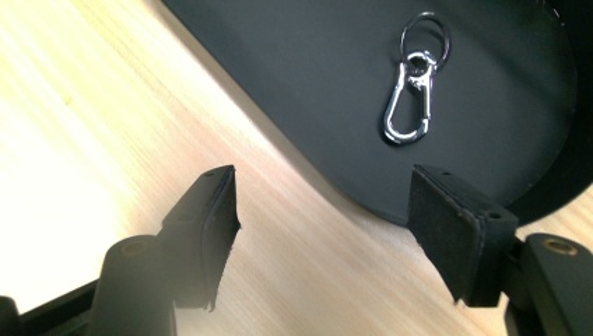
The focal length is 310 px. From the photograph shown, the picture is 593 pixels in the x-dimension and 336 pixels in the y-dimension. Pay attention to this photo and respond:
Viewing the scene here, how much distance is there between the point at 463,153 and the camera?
15.9 centimetres

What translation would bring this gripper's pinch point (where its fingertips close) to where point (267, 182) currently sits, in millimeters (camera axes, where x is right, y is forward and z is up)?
(-24, 50, -1)

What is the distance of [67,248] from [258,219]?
105 millimetres

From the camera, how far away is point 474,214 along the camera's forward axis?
69 millimetres

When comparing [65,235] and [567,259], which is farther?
[65,235]

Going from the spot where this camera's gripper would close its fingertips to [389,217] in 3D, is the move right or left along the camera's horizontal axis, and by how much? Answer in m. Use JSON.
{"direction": "right", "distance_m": 0.038}

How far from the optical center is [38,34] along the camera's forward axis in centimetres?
17.2

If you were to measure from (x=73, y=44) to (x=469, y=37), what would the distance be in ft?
0.719

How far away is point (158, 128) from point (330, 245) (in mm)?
113

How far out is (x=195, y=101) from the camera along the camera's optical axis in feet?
0.546

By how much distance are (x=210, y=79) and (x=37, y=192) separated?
11.4cm

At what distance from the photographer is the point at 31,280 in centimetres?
16.3

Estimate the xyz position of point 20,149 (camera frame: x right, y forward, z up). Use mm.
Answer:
(-154, 169, 10)

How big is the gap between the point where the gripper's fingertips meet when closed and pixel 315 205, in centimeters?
5.0

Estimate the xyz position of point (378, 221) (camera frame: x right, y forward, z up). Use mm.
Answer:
(43, 159, -28)

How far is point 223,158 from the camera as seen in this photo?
0.164 meters

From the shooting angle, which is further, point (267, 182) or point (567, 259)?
point (267, 182)

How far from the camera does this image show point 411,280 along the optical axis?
0.157 metres

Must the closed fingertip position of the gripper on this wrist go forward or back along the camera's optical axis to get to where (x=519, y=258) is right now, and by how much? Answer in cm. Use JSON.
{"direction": "back", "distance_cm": 4.6}

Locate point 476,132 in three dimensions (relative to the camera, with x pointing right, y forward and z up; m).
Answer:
(0.095, 0.160, 0.019)

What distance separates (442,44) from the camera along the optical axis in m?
0.162

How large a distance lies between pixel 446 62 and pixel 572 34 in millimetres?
64

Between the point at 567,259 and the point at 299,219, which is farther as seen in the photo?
the point at 299,219

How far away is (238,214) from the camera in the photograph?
6.36 inches

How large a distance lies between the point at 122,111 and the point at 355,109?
0.128 metres
